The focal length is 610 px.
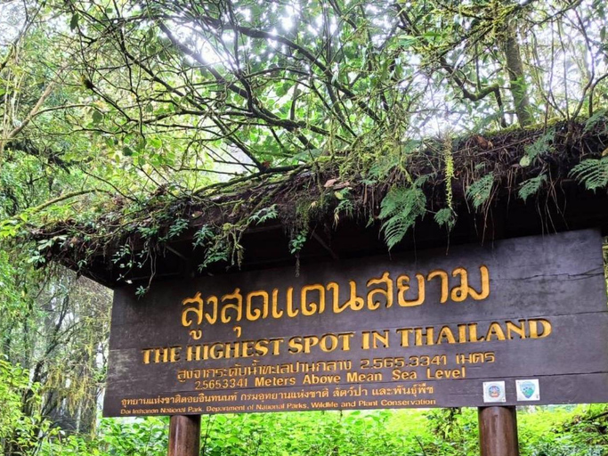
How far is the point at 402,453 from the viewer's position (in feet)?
23.6

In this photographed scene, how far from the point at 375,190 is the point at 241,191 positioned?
1114mm

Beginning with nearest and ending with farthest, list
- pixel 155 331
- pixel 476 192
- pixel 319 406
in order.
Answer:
pixel 476 192, pixel 319 406, pixel 155 331

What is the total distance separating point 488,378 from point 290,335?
1.43 metres

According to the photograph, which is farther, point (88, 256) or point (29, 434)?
point (29, 434)

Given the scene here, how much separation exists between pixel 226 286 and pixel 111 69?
6.43 feet

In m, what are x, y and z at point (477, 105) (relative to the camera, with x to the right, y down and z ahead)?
(1.58, -1.11, 5.61)

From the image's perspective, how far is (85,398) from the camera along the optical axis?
12904mm

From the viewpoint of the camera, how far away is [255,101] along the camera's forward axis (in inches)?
209

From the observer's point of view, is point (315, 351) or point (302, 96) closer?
point (315, 351)

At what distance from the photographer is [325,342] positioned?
441 centimetres

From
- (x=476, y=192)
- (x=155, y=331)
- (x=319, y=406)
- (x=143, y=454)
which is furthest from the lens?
(x=143, y=454)

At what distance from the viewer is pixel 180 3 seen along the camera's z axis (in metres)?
5.02

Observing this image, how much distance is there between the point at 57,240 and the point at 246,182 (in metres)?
1.59

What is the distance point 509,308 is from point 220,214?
2107 mm

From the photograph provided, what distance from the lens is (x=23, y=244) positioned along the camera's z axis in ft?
17.3

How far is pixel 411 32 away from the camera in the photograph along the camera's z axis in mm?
4661

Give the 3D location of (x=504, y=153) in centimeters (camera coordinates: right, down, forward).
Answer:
(119, -44, 367)

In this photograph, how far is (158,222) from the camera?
4.65 meters

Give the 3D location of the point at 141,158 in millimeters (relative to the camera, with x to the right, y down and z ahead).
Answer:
(-1345, -577, 5037)

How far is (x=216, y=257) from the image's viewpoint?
4.50 m

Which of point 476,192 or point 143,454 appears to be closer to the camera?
point 476,192

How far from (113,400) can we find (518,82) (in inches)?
162
